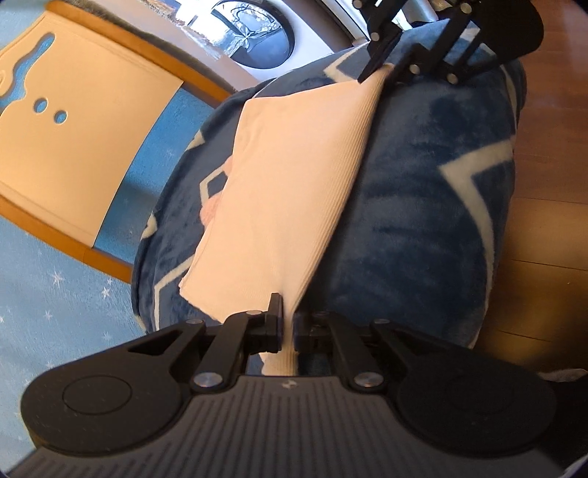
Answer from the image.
what depth is the washing machine door at x=254, y=33 at
I need it in inches.
Answer:
about 36.3 inches
What's the depth to pixel x=291, y=31? I need it in inches.
Answer:
about 34.8 inches
Which has the lower depth value, the folded cream garment at x=294, y=176 or the blue blanket at x=422, y=205?
Answer:
the blue blanket
How far is the blue blanket at x=422, y=205 located from the washing machine door at x=254, y=33? I need it in inches.
Answer:
about 46.1 inches
Estimate the real-world distance between the folded cream garment at x=294, y=176 and pixel x=222, y=40. I need it in inches.
Answer:
about 48.3 inches
i need the depth for pixel x=90, y=297
I need it in inches.
Answer:
about 13.2 inches
which one is more distant pixel x=222, y=40 or pixel x=324, y=314
Answer:
pixel x=222, y=40
